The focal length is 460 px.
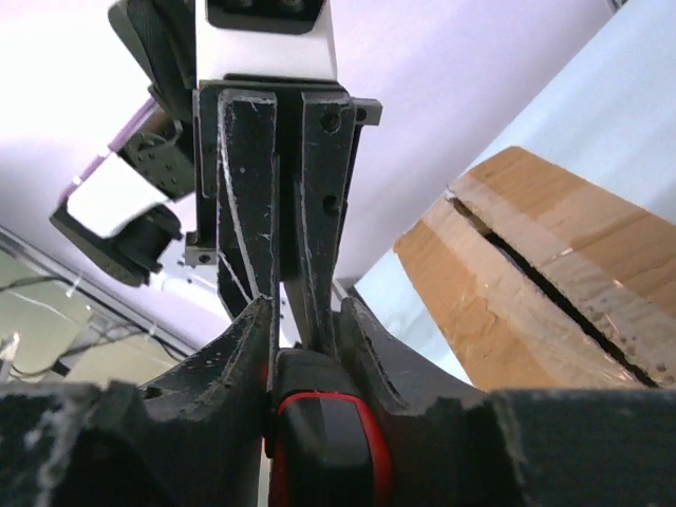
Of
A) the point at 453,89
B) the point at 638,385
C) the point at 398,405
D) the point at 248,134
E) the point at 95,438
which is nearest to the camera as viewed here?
the point at 95,438

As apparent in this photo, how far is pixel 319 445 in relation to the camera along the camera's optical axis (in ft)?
0.24

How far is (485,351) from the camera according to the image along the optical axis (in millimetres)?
280

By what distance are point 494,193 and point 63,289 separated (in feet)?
2.47

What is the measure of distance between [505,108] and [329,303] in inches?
32.58

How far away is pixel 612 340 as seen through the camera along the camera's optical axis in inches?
8.60

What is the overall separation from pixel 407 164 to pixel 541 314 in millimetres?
646

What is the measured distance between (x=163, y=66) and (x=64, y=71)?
0.57m

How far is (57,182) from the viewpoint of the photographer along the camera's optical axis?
0.73 meters

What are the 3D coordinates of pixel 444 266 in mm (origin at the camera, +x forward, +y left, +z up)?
(355, -81, -10)

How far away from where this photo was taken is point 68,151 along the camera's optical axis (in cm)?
71.6

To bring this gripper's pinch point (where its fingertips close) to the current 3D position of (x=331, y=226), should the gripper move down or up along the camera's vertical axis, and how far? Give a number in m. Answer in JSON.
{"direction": "up", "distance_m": 0.029}

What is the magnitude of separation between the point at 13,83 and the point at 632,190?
2.853ft

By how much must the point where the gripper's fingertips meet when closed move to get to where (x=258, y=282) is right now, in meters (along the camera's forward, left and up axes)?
(0.027, 0.020, 0.007)

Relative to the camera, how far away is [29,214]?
0.73 meters

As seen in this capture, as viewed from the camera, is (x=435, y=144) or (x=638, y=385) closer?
(x=638, y=385)

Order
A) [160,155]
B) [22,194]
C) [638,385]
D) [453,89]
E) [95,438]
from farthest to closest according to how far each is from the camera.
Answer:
[453,89], [22,194], [160,155], [638,385], [95,438]

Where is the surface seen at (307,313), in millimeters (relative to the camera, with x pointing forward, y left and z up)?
(179, 12, -23)

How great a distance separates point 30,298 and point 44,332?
0.07 metres

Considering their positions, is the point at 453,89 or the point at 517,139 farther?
the point at 453,89

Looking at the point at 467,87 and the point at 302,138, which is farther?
the point at 467,87

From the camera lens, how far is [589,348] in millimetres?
224

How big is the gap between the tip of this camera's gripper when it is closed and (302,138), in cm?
6.8

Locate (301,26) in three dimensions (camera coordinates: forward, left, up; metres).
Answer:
(0.176, 0.014, 0.088)

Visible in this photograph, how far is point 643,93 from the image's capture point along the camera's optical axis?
63.5 cm

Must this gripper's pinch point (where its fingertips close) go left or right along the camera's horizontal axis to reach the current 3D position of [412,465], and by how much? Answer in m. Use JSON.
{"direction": "right", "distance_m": 0.020}

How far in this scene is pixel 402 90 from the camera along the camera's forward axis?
0.82 metres
